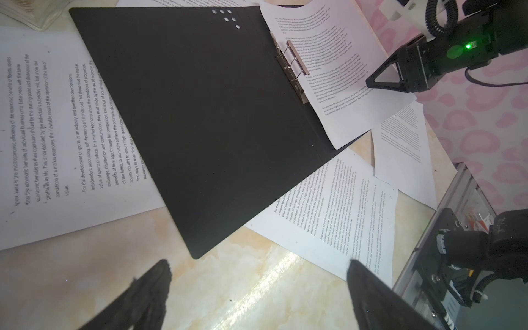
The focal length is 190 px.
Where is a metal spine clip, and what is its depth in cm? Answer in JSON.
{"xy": [285, 64], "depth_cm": 33.4}
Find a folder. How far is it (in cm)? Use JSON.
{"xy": [230, 138], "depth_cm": 25.6}
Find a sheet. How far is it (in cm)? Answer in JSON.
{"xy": [330, 220], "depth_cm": 28.8}
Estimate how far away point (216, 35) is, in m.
0.297
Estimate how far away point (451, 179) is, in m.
0.486
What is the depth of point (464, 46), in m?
0.234
